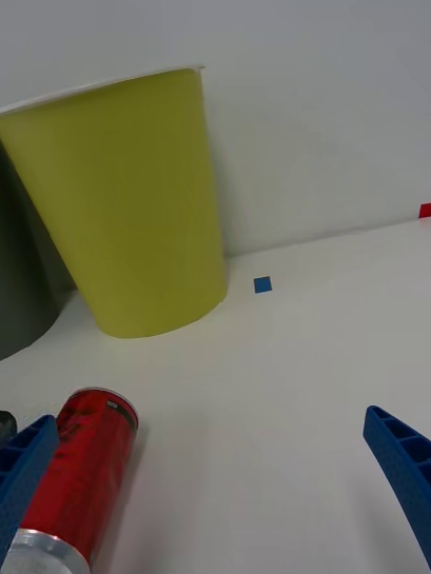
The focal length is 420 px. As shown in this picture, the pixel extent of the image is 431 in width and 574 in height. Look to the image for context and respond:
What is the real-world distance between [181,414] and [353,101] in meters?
0.41

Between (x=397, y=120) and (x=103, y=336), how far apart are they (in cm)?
43.0

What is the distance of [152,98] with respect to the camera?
32.9 centimetres

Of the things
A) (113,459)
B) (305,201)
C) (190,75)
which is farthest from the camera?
(305,201)

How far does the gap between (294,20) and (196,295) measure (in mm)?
318

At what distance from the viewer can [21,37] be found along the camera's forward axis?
45.3 cm

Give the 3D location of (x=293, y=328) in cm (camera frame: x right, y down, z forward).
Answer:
(7.2, 3.8, 38.1)

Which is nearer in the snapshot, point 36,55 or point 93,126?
point 93,126

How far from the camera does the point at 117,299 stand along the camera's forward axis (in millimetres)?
405

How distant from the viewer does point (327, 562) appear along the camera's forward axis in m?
0.19

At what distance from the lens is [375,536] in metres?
0.20

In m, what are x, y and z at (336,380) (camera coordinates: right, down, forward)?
(0.090, 0.070, 0.305)

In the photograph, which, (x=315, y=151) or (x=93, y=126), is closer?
(x=93, y=126)

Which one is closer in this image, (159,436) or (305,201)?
(159,436)

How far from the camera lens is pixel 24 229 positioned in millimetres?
458

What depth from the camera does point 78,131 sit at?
0.32 metres

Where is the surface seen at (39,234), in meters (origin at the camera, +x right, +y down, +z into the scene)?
(-0.216, -0.065, 0.507)

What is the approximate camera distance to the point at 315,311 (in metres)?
0.40

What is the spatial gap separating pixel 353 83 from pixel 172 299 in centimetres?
32.8

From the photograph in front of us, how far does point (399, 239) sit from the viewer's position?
0.51 m

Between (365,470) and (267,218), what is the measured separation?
0.37 m

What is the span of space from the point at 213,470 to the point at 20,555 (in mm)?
114

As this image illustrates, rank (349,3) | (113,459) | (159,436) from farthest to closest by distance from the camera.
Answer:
(349,3) → (159,436) → (113,459)
